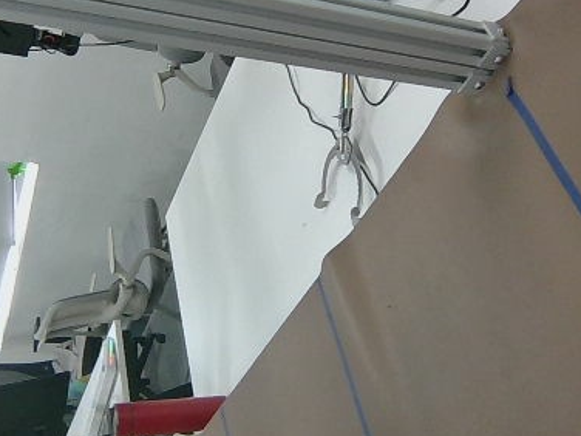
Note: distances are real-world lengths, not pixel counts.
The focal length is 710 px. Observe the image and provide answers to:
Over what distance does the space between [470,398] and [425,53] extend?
32.1cm

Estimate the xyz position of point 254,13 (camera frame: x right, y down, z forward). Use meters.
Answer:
(-0.028, -0.156, 0.532)

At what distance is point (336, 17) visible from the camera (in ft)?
1.81

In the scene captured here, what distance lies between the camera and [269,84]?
53.56 inches

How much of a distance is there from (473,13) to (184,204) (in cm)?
107.0

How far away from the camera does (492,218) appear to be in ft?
2.16

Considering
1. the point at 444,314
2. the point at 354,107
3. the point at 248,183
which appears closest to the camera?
the point at 444,314

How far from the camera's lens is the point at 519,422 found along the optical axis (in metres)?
0.63

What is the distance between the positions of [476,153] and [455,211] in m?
0.06

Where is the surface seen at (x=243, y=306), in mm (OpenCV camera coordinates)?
(-93, 173, 1423)

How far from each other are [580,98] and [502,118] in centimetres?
8.6

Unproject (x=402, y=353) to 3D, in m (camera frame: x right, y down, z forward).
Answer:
(0.120, 0.144, 0.779)

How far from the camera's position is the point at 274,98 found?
1337mm

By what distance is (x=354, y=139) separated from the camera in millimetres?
1078

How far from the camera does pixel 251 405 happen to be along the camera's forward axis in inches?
44.33

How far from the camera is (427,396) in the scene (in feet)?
2.43

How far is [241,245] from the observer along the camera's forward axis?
1444 millimetres

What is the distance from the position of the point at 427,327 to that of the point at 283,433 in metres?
0.37

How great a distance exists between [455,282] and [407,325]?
0.09 metres

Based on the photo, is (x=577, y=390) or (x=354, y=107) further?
(x=354, y=107)

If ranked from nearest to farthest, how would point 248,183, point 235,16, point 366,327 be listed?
point 235,16 < point 366,327 < point 248,183

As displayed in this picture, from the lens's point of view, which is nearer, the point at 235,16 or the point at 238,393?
the point at 235,16

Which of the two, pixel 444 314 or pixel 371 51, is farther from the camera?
pixel 444 314
